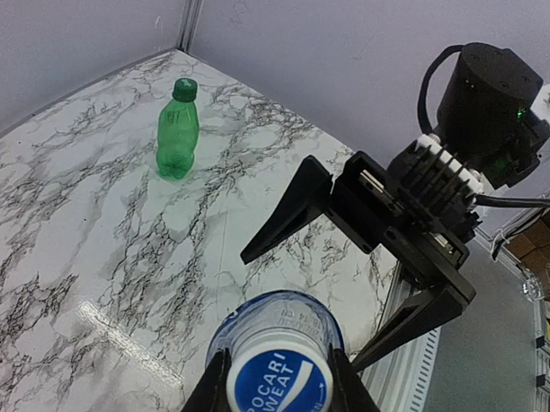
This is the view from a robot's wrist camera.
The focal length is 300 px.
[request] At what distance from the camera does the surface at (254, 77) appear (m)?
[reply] About 0.749 m.
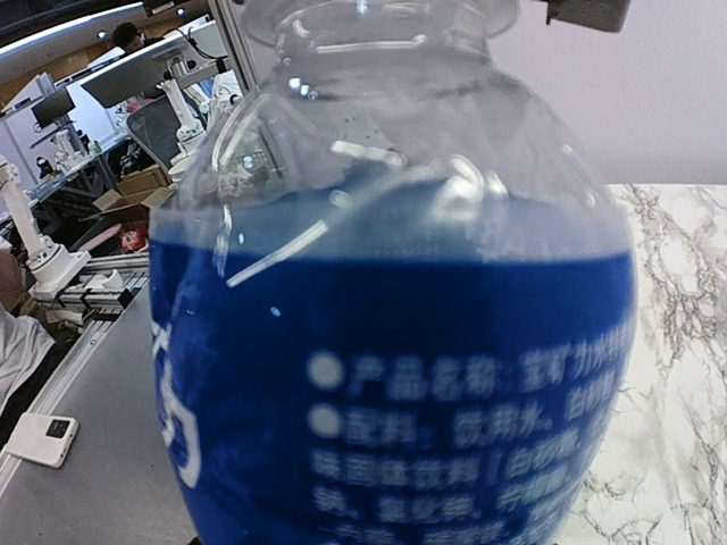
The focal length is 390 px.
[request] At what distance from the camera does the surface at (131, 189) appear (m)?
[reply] About 2.562 m.
